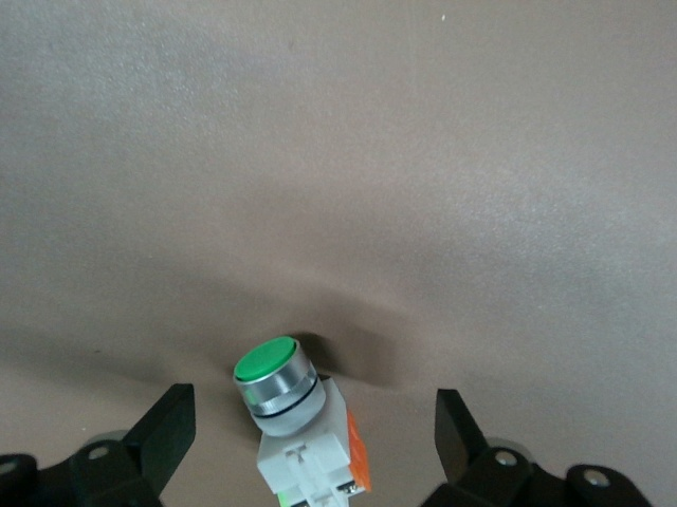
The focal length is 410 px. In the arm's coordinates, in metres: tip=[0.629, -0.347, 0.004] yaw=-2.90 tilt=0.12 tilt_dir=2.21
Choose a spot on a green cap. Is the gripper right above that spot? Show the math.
Green cap: at (271, 354)
Going straight down, the gripper lands at: (316, 412)
Error right in the picture: about -0.015 m
Error up in the picture: about 0.031 m
Picture right, in the arm's axes = (cos(yaw), sin(yaw)) = (cos(-2.90), sin(-2.90)) = (-0.971, -0.239)
Picture up, in the arm's axes = (-sin(yaw), cos(yaw)) = (0.239, -0.971)
Move = error right * picture right + error up * picture up = -0.015 * (-0.971, -0.239) + 0.031 * (0.239, -0.971) = (0.022, -0.027) m
New position = tip + move = (0.629, -0.347) + (0.022, -0.027) = (0.651, -0.374) m
Length of the move = sqrt(0.022^2 + (-0.027)^2) = 0.035 m
Lined up (within 0.02 m)? 0.035 >= 0.02, so no
